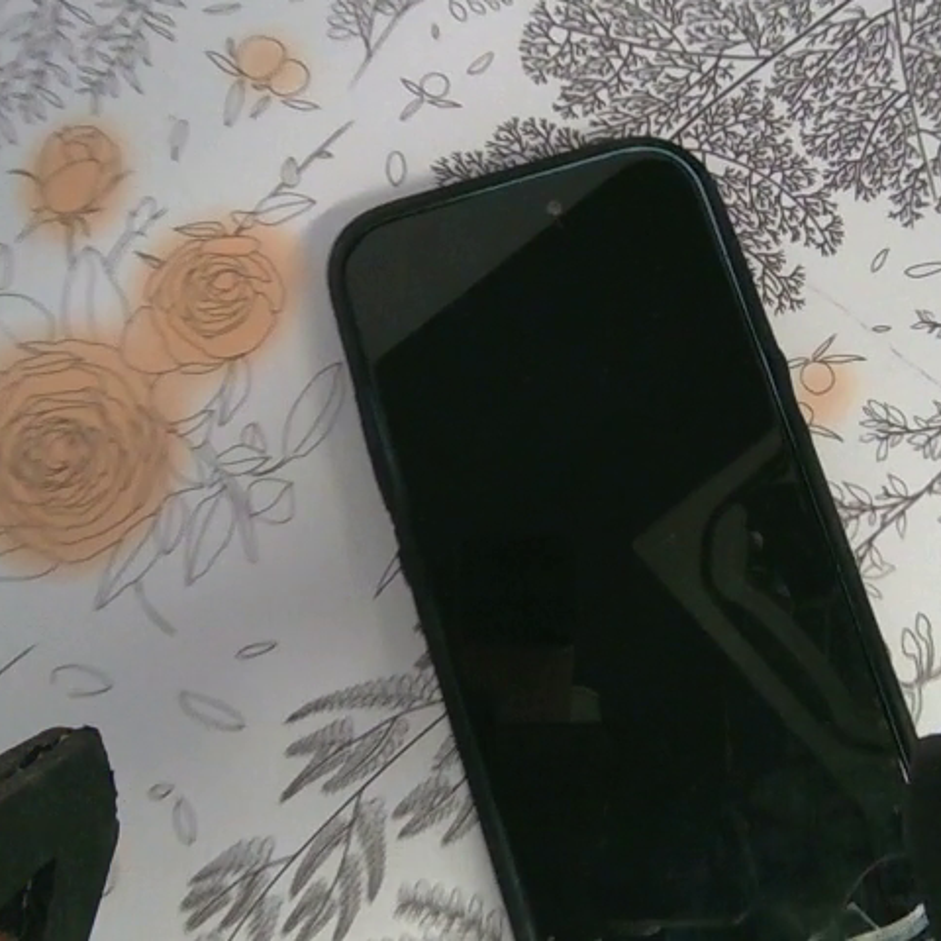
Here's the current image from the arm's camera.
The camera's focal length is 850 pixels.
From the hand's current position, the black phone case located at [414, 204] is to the left.
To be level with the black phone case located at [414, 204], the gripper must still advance 0.092 meters.
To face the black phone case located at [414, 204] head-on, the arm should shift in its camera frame up.
